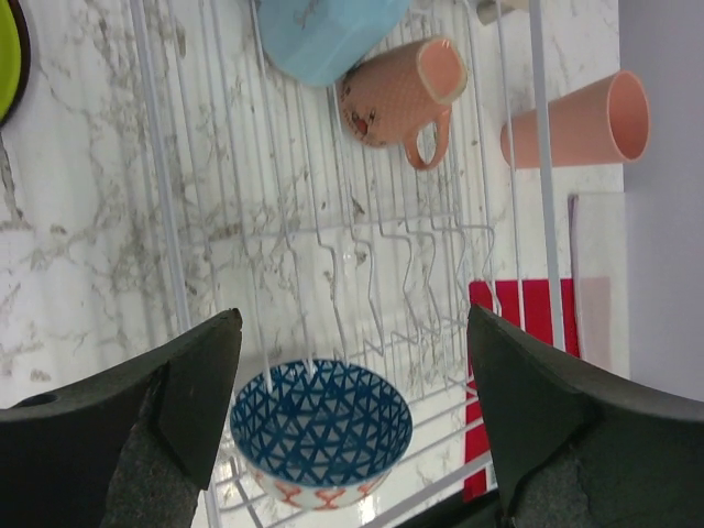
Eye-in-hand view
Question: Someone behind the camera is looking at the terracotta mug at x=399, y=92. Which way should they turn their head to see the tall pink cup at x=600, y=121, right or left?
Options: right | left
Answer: right

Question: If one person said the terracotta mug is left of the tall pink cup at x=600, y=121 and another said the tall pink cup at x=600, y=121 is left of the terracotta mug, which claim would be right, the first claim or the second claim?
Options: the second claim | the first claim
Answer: the first claim

